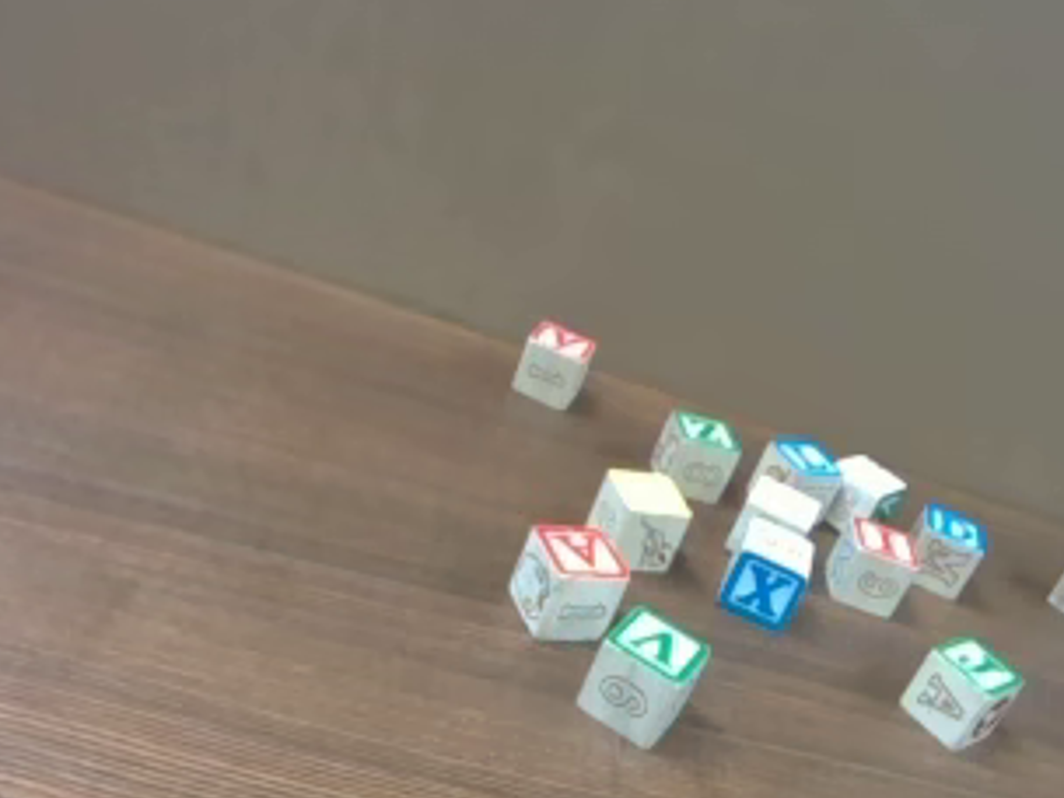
Q1. Is it false that the red-faced cube @ (876, 554) sits left of the photo's centre?
A1. Yes.

Q2. Reading the photo as a north-up map, which of the green-faced cube @ (960, 691) or the red-faced cube @ (876, 554) would you reach first when walking in from its southern edge?
A2. The green-faced cube.

Q3. Is the right half of the image free of the green-faced cube @ (960, 691)?
A3. No.

